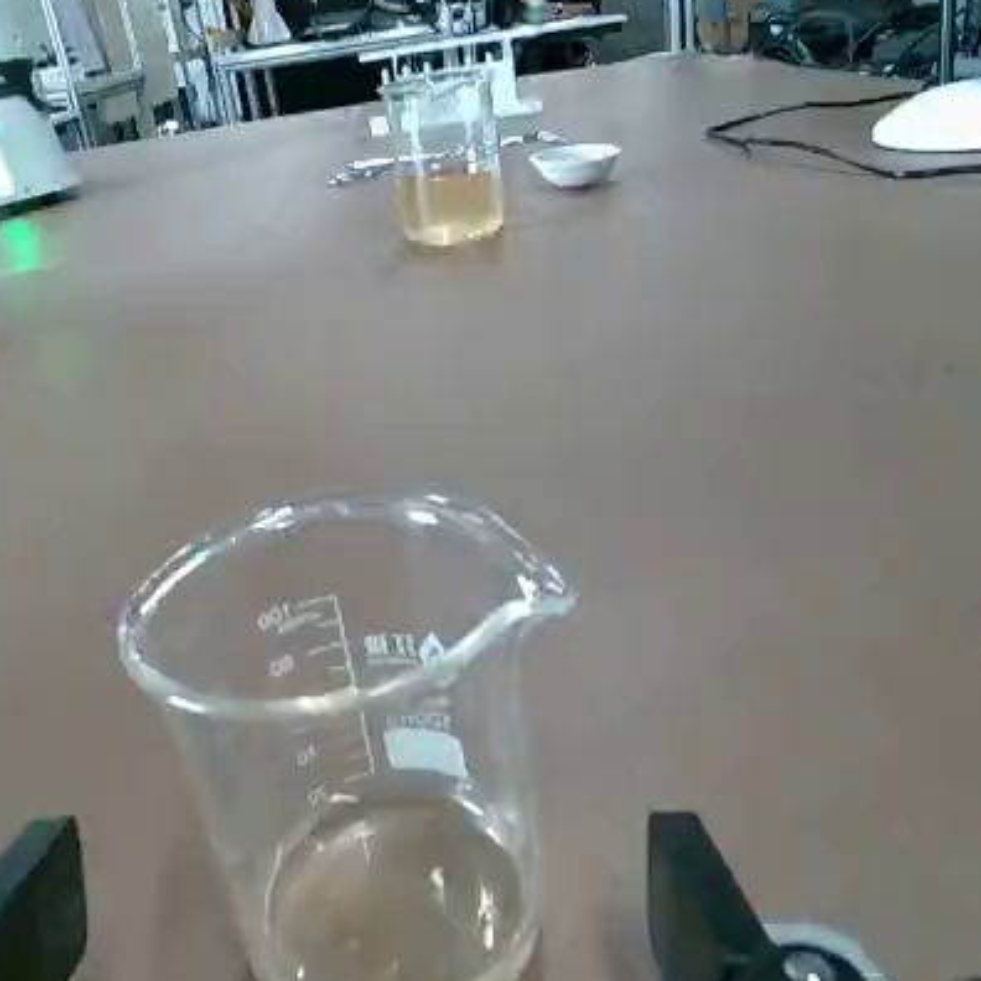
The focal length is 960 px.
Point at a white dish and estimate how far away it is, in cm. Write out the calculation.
Location: (575, 167)
Edges: (536, 165), (613, 165)
Size in the image = 613 - 536 = 77 px
True size ≈ 5.8 cm
Depth = focal length * true size / size in the image = 960 * 5.8 / 77 = 72.3 cm
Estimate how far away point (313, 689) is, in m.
0.177
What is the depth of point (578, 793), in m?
0.194
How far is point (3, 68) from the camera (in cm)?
101.2
